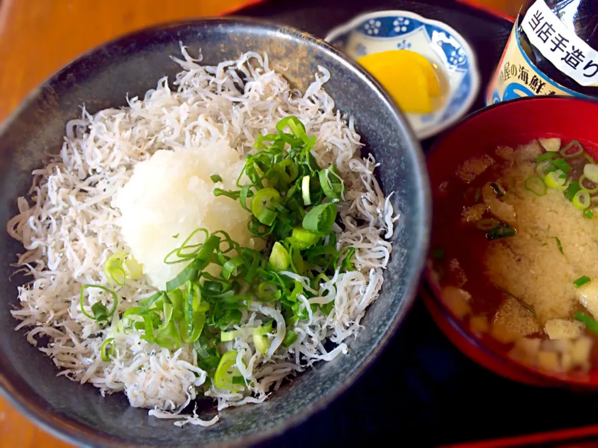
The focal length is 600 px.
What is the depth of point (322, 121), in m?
0.25
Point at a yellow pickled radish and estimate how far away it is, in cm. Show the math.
Position in the image: (405, 78)
Endpoints: (369, 54), (433, 107)
Apparent span = √((433 − 369)² + (107 − 54)²) = 83 px
Physical span ≈ 4.2 cm
Distance = focal length × physical span / apparent span = 600 × 4.2 / 83 = 30.4 cm
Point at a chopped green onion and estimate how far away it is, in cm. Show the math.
Position in the image: (98, 306)
Endpoints: (84, 284), (108, 318)
Apparent span = √((108 − 84)² + (318 − 284)²) = 42 px
Physical span ≈ 1.6 cm
Distance = focal length × physical span / apparent span = 600 × 1.6 / 42 = 22.9 cm
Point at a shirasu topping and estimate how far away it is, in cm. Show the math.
Position in the image: (91, 234)
Endpoints: (17, 327), (356, 140)
Apparent span = √((356 − 17)² + (327 − 140)²) = 387 px
Physical span ≈ 15.7 cm
Distance = focal length × physical span / apparent span = 600 × 15.7 / 387 = 24.3 cm
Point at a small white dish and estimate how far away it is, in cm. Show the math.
Position in the image: (424, 44)
Endpoints: (358, 15), (474, 100)
Apparent span = √((474 − 358)² + (100 − 15)²) = 144 px
Physical span ≈ 7.6 cm
Distance = focal length × physical span / apparent span = 600 × 7.6 / 144 = 31.7 cm
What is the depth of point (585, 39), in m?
0.24
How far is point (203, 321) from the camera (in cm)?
22.3
